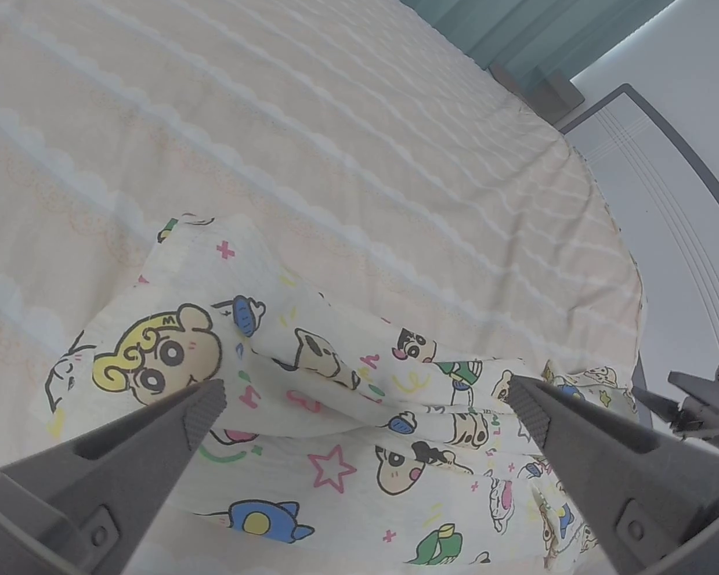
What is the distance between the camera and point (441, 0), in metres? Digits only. 0.913
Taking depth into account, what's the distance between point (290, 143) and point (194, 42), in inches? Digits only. 5.9
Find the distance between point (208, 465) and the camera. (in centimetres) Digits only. 11.9
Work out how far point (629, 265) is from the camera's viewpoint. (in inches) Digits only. 19.8
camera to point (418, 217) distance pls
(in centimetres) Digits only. 29.5
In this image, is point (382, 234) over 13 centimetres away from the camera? yes
